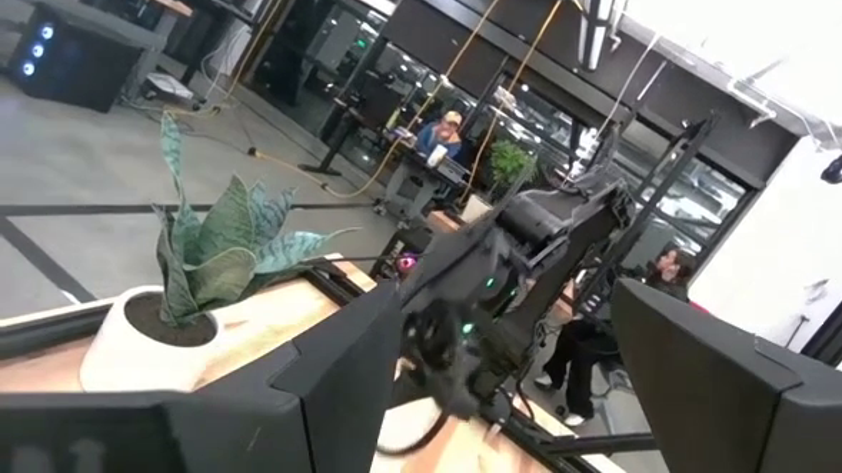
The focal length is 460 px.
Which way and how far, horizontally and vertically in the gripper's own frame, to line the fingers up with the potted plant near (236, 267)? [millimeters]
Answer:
193 mm left; 107 mm down
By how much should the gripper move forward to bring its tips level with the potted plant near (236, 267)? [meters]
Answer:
0.239 m
